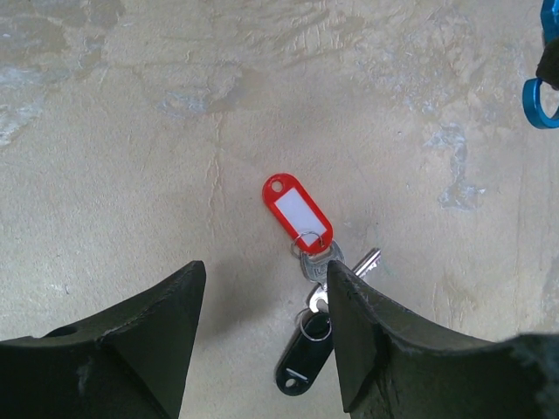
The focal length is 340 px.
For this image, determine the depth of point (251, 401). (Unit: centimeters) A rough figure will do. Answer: About 18 centimeters from the camera.
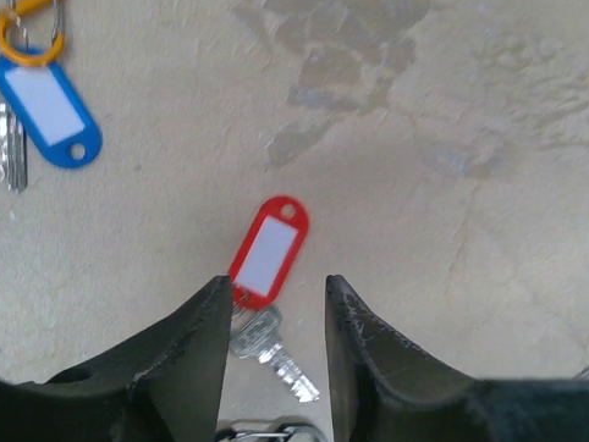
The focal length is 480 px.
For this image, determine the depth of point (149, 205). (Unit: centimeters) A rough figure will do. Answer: About 19 centimeters from the camera.
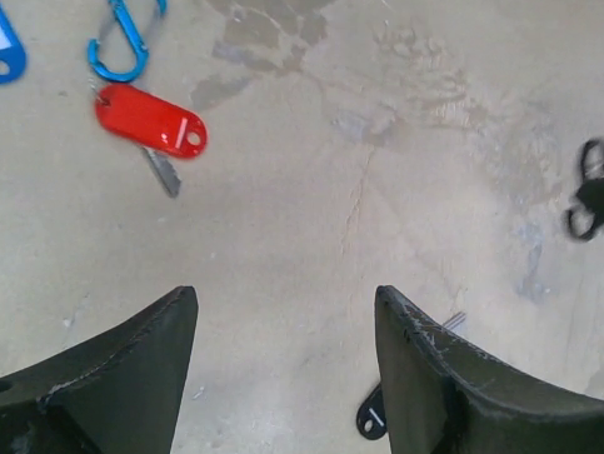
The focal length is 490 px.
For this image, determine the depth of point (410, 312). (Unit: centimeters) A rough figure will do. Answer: About 12 centimeters from the camera.
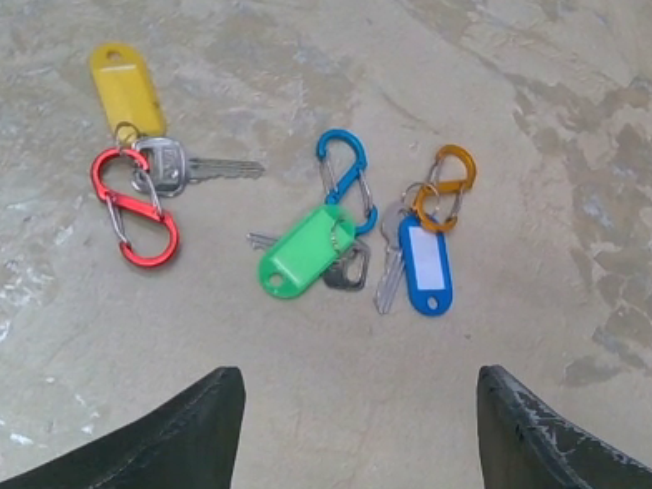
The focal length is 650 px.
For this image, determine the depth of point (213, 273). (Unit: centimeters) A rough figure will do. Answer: About 27 centimeters from the camera.
